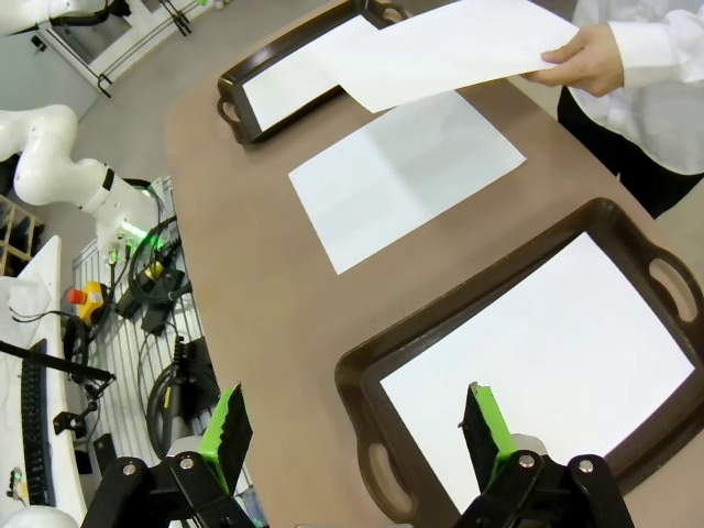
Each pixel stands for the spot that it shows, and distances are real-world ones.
The estimated distance from the spot at (x=30, y=437) to the spot at (x=415, y=116) is 113.1 centimetres.
The spot at (x=388, y=289) and the spot at (x=25, y=340) sit about 110.1 centimetres from each other.
Relative to the camera, the spot at (x=450, y=352) sits at a depth of 42.0 centimetres.
In the depth comparison of the spot at (x=25, y=340) and the spot at (x=388, y=289), the closer one is the spot at (x=388, y=289).
distance from the spot at (x=484, y=448) to the spot at (x=629, y=305) is roughly 37.1 centimetres
From the lens, the spot at (x=629, y=305) is about 36.4 centimetres away.
Measured from the camera, the spot at (x=30, y=437) is 69.6 centimetres away.
The distance between the lens and the spot at (x=415, y=116) is 57.4 centimetres.
